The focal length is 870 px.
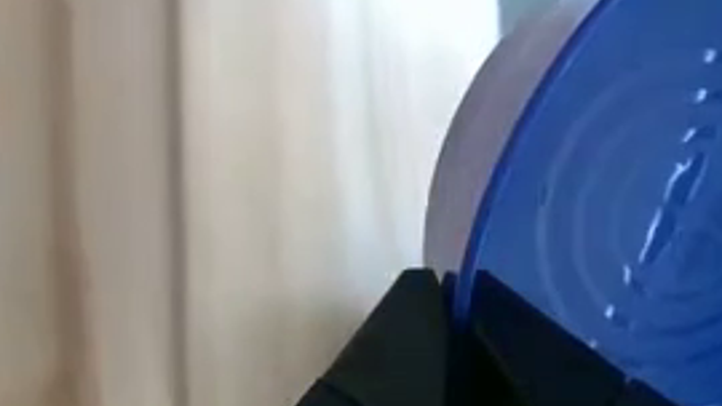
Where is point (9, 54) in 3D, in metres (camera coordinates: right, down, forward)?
(-0.177, -0.075, 0.439)

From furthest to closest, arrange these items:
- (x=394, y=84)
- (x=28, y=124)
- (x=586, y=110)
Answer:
(x=28, y=124) > (x=394, y=84) > (x=586, y=110)

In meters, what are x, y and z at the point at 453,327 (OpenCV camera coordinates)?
(0.010, 0.013, 0.091)

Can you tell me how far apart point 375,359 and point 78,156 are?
40.8 centimetres

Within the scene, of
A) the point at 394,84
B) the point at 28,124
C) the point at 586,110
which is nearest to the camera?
the point at 586,110

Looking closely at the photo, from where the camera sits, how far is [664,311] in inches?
6.29

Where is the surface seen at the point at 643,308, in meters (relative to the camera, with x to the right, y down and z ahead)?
(0.052, 0.019, 0.159)

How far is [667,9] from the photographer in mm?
137

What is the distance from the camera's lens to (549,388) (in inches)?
2.89

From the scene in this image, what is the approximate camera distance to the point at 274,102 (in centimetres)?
36.3

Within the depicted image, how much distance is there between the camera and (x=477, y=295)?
0.096 m

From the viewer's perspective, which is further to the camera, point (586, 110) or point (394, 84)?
point (394, 84)

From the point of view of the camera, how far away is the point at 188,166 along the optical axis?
1.091ft

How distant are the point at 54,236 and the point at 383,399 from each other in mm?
404

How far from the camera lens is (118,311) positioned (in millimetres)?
462

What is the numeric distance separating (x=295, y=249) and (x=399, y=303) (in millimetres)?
268

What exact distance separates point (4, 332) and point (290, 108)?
0.598 feet

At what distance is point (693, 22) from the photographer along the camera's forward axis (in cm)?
14.0

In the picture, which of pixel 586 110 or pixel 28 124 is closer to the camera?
pixel 586 110

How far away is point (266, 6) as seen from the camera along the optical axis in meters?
0.366

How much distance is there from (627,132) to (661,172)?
0.012 m

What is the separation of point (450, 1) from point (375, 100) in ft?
0.272
